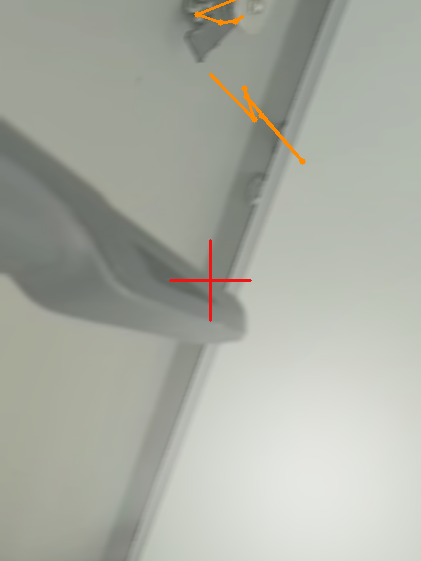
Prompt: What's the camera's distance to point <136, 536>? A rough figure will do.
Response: approx. 0.90 m

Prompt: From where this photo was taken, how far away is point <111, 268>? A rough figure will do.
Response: approx. 0.09 m

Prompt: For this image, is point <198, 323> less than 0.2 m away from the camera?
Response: yep

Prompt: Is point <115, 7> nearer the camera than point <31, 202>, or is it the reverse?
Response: point <31, 202>

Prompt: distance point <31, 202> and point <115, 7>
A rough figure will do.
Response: approx. 0.67 m

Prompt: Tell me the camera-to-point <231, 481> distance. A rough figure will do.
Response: approx. 0.81 m

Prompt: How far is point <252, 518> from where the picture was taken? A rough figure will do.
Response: approx. 0.79 m

